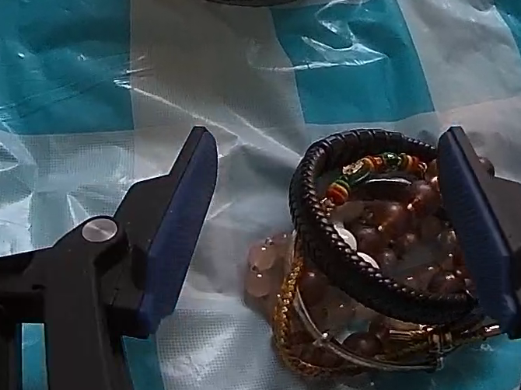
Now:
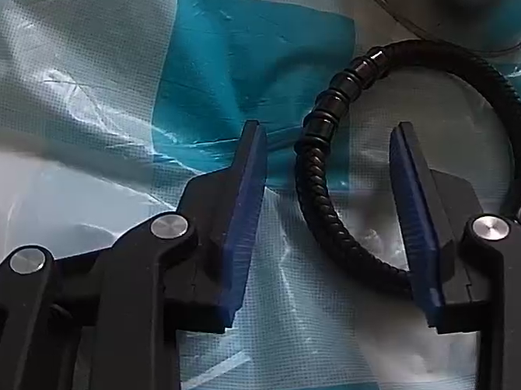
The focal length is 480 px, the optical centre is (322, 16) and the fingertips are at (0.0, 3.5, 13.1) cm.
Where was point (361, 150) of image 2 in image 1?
[141, 92]
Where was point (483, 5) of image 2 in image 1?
out of view
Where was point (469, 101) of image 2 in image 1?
[244, 44]
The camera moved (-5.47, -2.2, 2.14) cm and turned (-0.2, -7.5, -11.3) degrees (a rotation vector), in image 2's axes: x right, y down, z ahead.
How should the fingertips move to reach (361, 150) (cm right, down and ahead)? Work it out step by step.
Match in image 1: (141, 92)
Lens distortion: too large to triangulate
Depth ≈ 12.6 cm
Right of the camera = (x − centre x) × depth / focal length = (361 − 322) × 12.6 / 480 = 1.0 cm
Down from the camera = (y − centre y) × depth / focal length = (150 − 16) × 12.6 / 480 = 3.5 cm
Offset = (right, down, depth) − fingertips = (1.0, 3.5, 12.6) − (0.0, 3.5, 13.1) = (1.0, 0.0, -0.5) cm
Between the fingers? yes
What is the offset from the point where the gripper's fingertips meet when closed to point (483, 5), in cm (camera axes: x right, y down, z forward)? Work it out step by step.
Match in image 1: out of view, so can't triangulate
Depth ≈ 15.0 cm
Right of the camera ≈ 5.2 cm
Down from the camera ≈ -0.4 cm
Offset = (right, down, depth) − fingertips = (5.2, -0.4, 15.0) − (0.0, 3.5, 13.1) = (5.2, -3.9, 1.9) cm
Between the fingers? no
